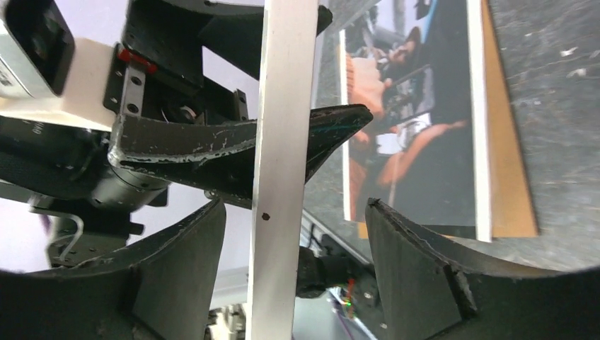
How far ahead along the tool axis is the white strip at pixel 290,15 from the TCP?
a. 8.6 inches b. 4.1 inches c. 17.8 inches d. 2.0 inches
d.
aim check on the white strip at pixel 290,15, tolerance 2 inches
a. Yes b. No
b.
